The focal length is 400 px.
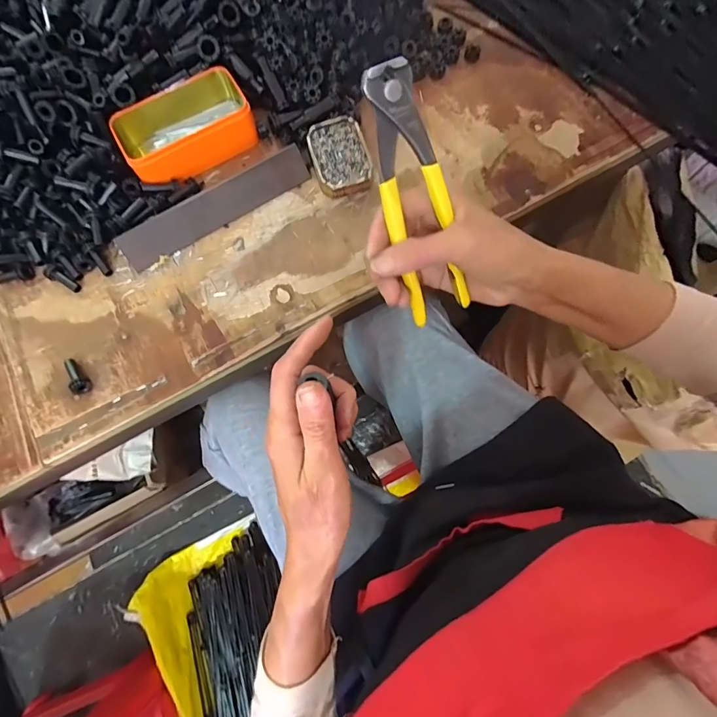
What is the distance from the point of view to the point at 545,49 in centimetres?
48.3

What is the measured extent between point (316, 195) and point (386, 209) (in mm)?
215

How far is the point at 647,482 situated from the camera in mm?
1021

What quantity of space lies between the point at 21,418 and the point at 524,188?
56.7cm

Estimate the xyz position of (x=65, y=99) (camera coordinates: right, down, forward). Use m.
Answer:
(-0.307, -0.272, 0.425)

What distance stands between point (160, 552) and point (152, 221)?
940mm

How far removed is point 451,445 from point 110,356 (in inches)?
15.21

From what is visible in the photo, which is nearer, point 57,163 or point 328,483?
point 328,483

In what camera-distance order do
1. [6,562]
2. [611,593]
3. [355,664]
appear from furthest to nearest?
[6,562] > [355,664] > [611,593]

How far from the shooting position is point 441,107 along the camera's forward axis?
1.566ft

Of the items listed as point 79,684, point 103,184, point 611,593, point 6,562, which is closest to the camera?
point 611,593

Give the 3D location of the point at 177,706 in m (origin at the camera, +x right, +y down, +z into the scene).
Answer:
(-0.384, 0.737, 0.858)

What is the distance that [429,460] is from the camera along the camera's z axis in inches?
19.63

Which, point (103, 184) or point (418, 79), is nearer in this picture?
point (103, 184)

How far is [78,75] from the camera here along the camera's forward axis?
42.7 centimetres

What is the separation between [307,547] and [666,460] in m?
1.047

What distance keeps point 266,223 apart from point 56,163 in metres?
0.222

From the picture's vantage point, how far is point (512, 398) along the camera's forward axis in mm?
483

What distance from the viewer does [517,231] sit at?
0.914 ft

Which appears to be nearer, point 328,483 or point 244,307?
point 328,483

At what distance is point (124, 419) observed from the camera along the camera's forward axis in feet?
1.294

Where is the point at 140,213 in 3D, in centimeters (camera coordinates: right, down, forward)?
(-23.5, -15.6, 43.6)

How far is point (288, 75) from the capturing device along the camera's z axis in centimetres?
46.5
